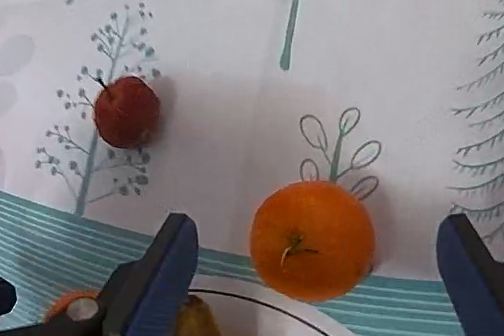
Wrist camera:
Can I get the width of the tangerine at (313, 238) (cm)? Format: JSON
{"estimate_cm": 4.3}
Out of the tangerine at (313, 238) and the apple at (128, 107), which one is the farther away? Format: JSON
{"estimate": "apple"}
